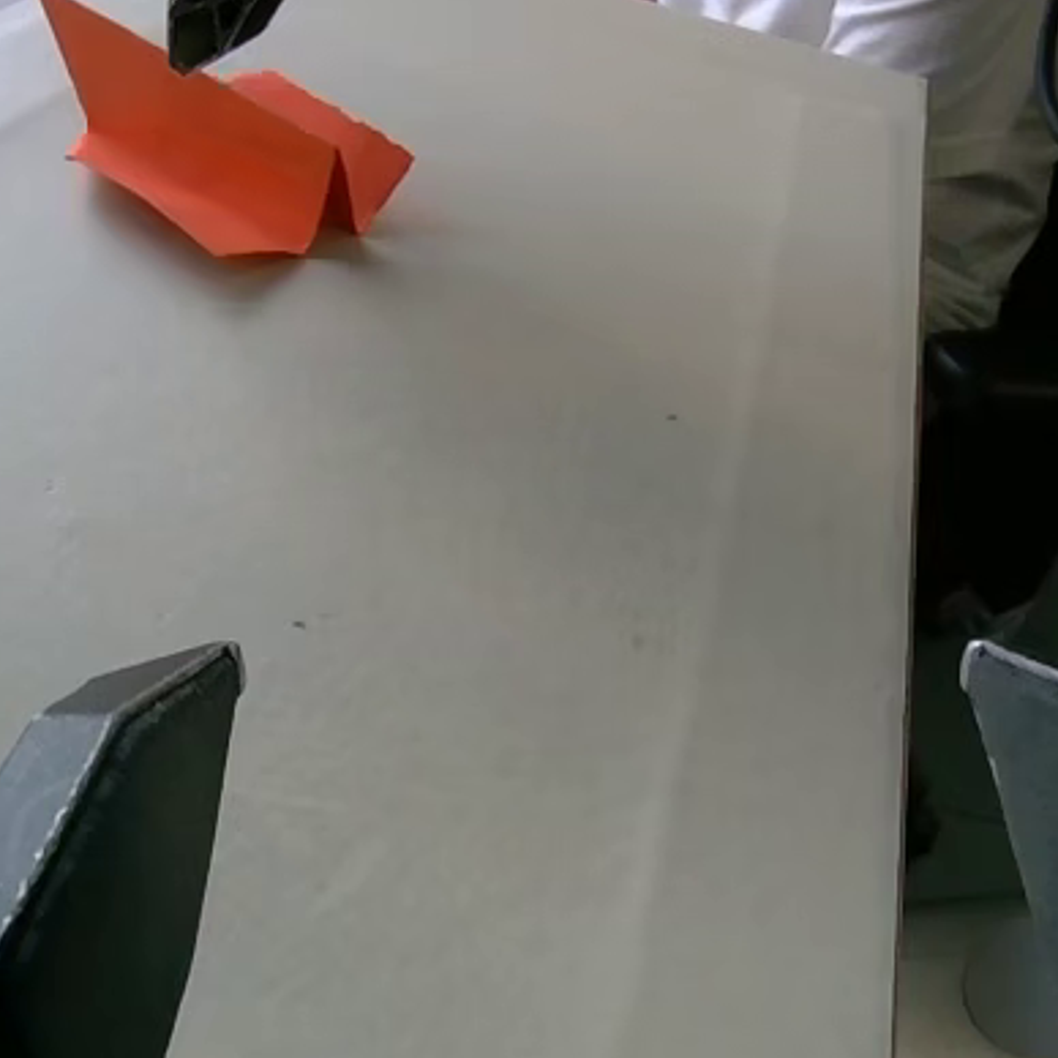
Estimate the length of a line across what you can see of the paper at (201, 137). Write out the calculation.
Actual span ≈ 11.3 cm
Edge pixels: (63, 58), (363, 231)
Apparent span = sqrt((363 - 63)^2 + (231 - 58)^2) = 346 px
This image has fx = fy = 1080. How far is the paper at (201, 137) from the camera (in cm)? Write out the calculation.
Depth = focal length * actual span / apparent span = 1080 * 11.3 / 346 = 35.3 cm
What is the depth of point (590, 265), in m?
0.38
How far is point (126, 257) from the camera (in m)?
0.34
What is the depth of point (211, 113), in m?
0.34
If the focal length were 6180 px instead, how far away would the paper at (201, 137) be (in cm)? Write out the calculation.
Depth = focal length * actual span / apparent span = 6180 * 11.3 / 346 = 201.8 cm
